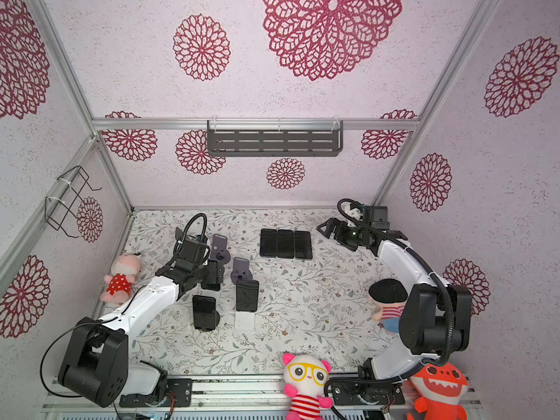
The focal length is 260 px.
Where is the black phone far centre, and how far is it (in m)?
(269, 238), 1.130 m
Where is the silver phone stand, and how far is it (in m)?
(216, 294), 0.947 m
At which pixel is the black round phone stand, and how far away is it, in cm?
(217, 318), 90.1 cm
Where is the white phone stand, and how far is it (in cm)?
(244, 321), 89.2 cm
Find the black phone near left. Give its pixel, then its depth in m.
(205, 316), 0.973 m
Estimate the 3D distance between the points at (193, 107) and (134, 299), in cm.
70.0
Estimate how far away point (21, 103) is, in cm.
66.4
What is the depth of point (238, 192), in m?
1.23
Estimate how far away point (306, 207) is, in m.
1.27
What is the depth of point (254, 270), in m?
1.02
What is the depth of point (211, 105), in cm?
91.3
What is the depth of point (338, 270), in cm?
102.8
